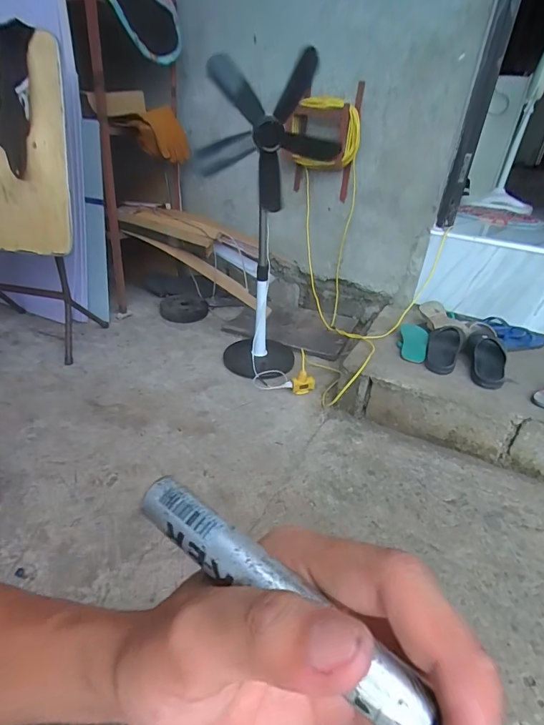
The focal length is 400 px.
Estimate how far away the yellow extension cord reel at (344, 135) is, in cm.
154.9
